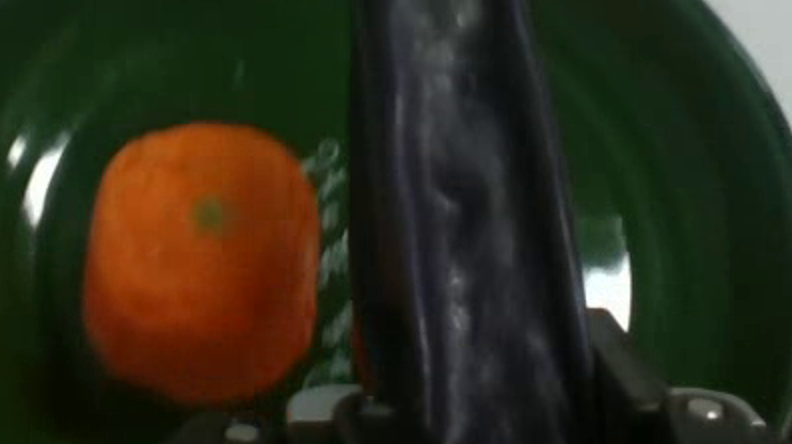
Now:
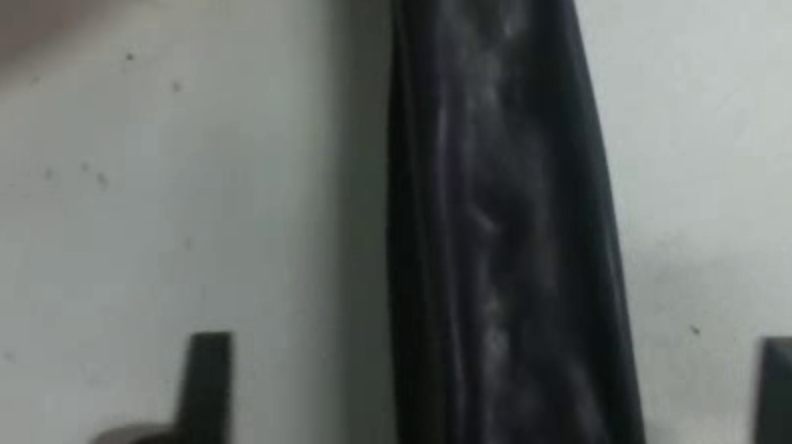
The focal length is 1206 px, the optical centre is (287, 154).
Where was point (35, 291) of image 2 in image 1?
out of view
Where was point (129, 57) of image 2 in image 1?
out of view
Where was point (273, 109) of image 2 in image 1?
out of view
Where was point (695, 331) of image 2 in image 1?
out of view
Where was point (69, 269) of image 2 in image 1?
out of view
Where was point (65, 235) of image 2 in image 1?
out of view
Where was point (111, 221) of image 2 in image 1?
out of view
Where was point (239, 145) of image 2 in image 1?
out of view
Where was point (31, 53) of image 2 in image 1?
out of view
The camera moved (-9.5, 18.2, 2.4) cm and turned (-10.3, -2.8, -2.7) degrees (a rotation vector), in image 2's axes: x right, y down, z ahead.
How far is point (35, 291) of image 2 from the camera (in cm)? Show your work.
Match in image 1: out of view, so can't triangulate
Depth ≈ 22.3 cm
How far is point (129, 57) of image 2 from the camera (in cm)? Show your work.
Match in image 1: out of view, so can't triangulate
Depth ≈ 23.5 cm
